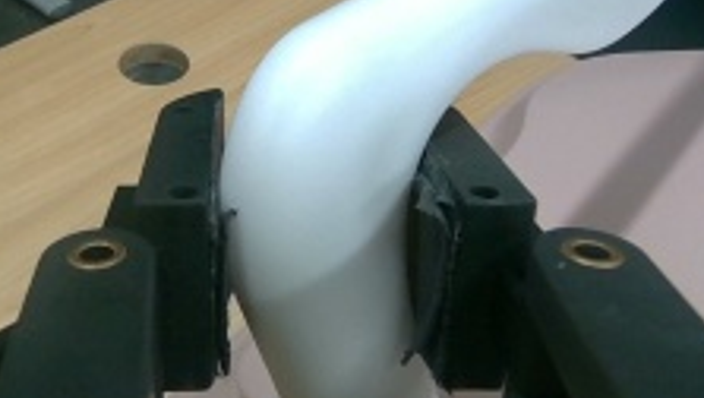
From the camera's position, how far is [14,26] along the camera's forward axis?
1491 mm

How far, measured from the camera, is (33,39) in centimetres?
46.2

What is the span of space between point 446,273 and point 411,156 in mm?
19

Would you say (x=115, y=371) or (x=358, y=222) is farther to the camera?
(x=358, y=222)

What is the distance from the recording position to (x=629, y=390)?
0.200 feet

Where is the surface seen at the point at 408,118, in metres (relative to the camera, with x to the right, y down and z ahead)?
(0.007, -0.011, 0.095)

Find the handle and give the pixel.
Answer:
[468, 26]

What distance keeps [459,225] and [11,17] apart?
1704mm

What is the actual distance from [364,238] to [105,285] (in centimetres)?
3.7

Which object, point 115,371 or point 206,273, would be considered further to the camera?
point 206,273

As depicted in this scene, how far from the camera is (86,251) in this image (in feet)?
0.24

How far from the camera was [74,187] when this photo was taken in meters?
0.38

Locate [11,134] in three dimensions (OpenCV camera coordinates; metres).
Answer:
(-0.210, -0.040, 0.396)

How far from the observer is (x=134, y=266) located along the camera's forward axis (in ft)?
0.23

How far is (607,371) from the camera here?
0.06 metres

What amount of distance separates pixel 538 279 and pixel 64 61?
44.6 cm

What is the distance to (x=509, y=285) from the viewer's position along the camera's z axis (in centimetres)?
8.5

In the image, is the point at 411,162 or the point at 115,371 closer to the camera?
the point at 115,371
